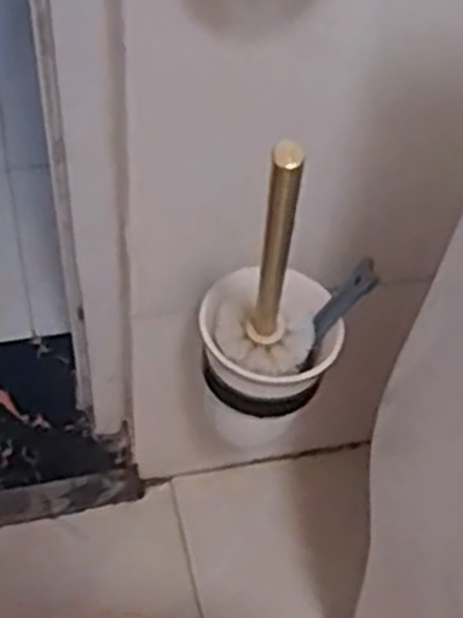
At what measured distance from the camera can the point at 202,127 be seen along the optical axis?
23.76 inches

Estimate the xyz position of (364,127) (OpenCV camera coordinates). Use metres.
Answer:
(0.090, -0.121, 0.620)

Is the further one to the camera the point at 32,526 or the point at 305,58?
the point at 32,526

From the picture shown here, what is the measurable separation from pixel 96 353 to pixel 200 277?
167 millimetres

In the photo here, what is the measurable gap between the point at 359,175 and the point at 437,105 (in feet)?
0.236

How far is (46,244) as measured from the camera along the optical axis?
1109 millimetres

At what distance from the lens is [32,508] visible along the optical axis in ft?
2.934

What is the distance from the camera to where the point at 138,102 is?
1.911 ft

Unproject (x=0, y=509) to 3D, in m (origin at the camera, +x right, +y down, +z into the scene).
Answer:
(-0.225, 0.196, 0.886)

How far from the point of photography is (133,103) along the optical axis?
0.583m

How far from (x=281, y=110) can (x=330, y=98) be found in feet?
0.108

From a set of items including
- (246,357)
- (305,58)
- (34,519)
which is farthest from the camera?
(34,519)

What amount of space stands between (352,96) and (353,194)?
3.26 inches

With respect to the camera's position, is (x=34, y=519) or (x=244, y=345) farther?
(x=34, y=519)

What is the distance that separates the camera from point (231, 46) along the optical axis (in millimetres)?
559

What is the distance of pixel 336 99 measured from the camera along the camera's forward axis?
600 mm

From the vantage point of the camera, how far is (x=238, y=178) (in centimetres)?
64.4

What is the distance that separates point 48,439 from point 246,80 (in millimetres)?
465

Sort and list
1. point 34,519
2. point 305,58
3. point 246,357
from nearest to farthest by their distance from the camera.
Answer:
point 305,58 < point 246,357 < point 34,519

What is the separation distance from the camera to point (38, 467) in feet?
2.911

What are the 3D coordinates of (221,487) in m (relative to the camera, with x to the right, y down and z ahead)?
(-0.010, 0.187, 0.937)

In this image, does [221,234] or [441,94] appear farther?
[221,234]

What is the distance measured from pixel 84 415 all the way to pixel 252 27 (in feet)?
1.601
